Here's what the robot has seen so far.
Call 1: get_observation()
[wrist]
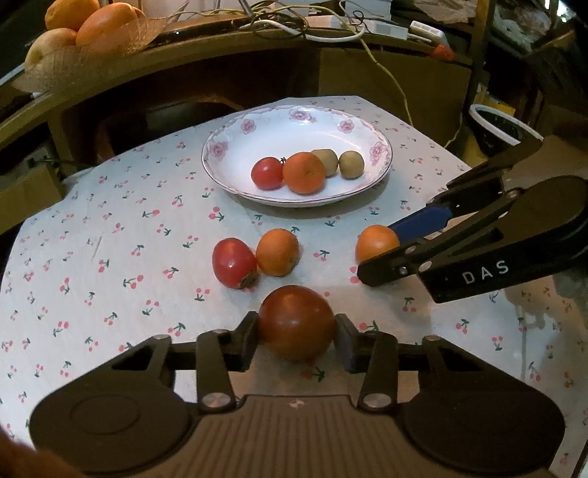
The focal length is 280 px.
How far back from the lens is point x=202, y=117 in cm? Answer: 37.4
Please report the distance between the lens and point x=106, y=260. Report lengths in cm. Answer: 19.2
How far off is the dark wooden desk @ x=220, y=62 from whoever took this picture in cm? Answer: 36.8
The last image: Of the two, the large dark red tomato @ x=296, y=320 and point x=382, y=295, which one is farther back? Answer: point x=382, y=295
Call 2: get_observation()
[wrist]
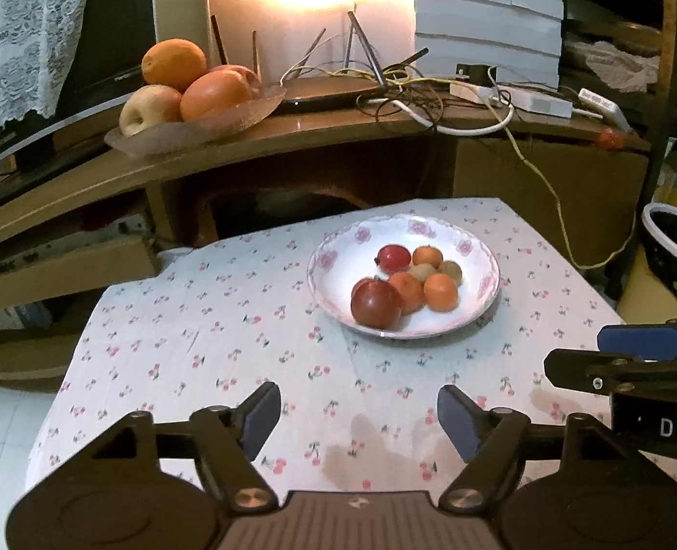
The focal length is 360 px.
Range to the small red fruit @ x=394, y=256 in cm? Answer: 34.7
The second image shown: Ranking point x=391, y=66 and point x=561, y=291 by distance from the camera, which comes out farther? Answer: point x=391, y=66
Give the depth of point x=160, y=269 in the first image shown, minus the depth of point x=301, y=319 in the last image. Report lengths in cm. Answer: -14.4
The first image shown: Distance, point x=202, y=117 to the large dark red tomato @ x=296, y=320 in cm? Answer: 38.0
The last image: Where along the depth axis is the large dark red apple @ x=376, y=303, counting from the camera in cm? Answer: 27.6
